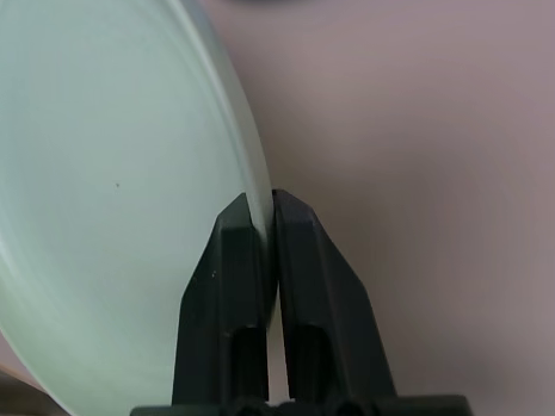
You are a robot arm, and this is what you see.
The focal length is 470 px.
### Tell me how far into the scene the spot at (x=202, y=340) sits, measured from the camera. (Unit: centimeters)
8.2 centimeters

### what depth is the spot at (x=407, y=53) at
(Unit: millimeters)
197 millimeters

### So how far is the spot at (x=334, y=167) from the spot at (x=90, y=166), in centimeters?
10.2 centimeters

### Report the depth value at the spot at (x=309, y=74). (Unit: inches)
8.7 inches

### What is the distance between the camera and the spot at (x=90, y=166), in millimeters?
171 millimeters

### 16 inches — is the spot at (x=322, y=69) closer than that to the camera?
yes

